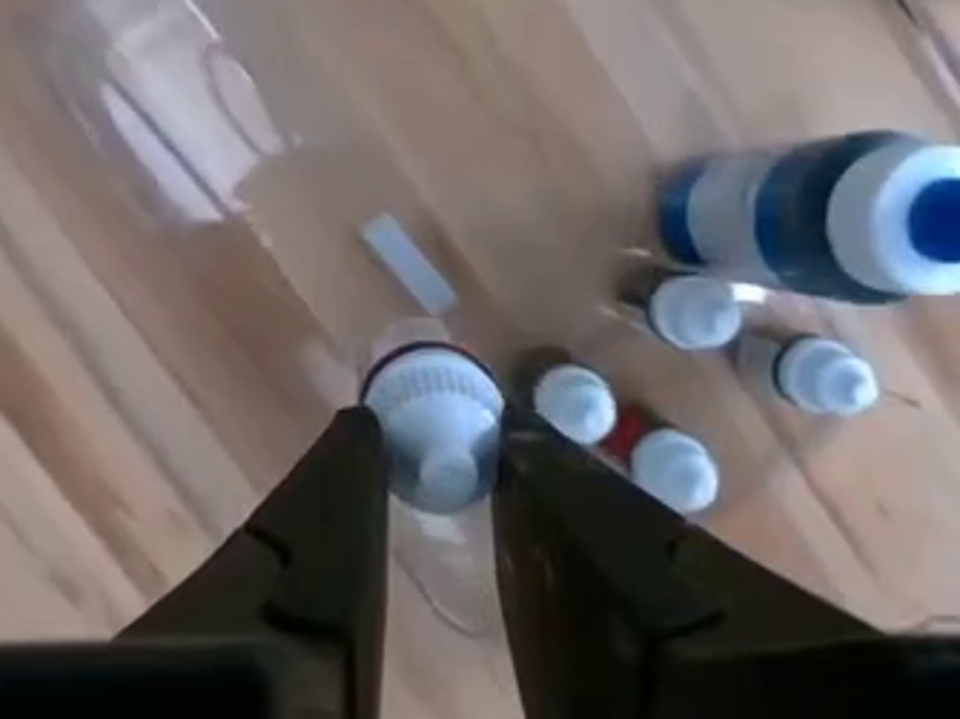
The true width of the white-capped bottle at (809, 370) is 0.02 m.
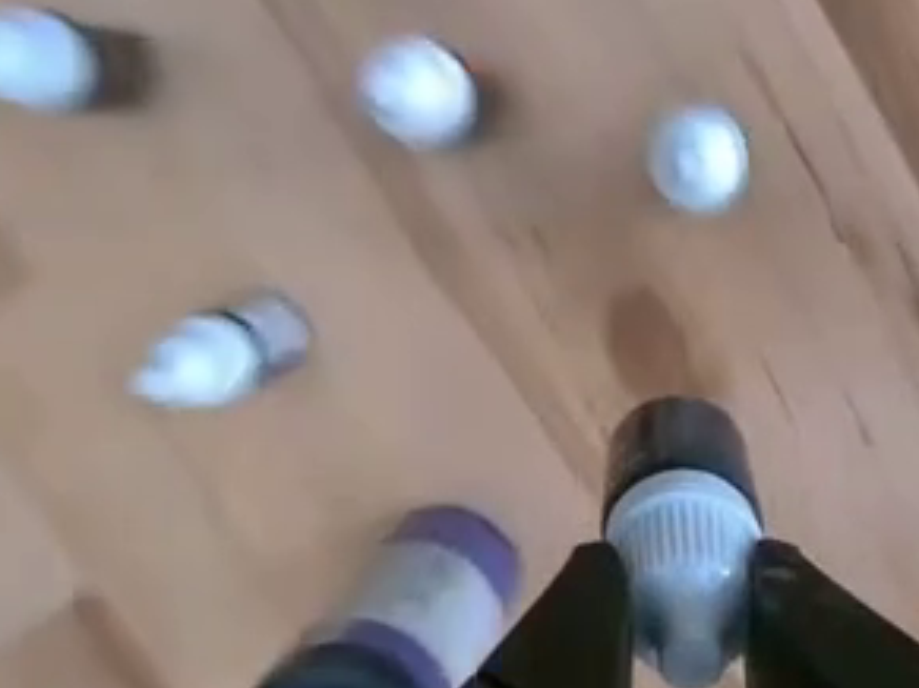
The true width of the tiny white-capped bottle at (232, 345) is 0.02 m.
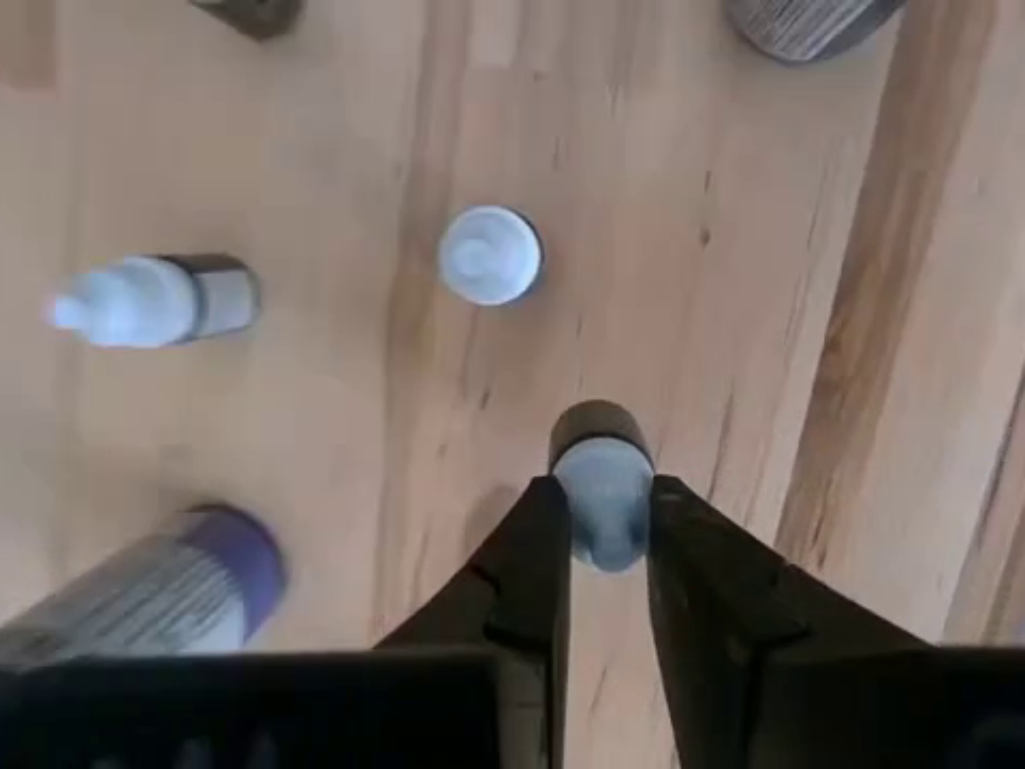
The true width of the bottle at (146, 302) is 0.02 m.
